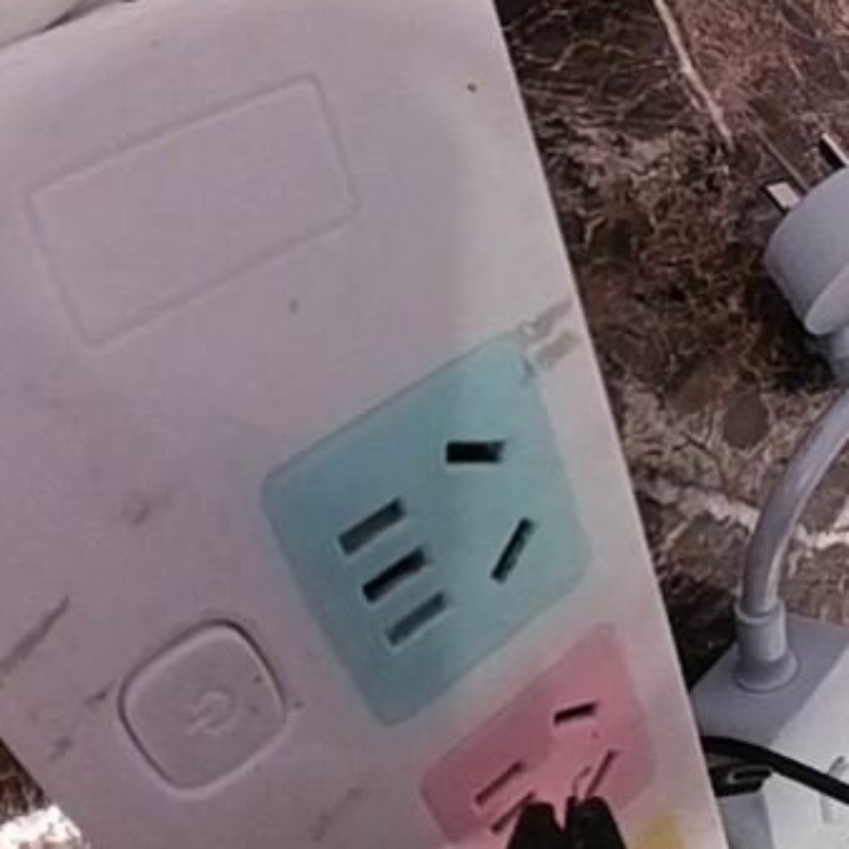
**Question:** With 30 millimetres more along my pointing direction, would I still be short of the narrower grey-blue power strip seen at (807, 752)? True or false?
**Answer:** true

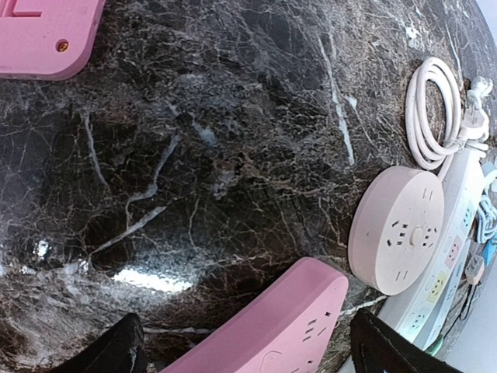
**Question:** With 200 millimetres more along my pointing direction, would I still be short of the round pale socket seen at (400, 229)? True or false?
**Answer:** false

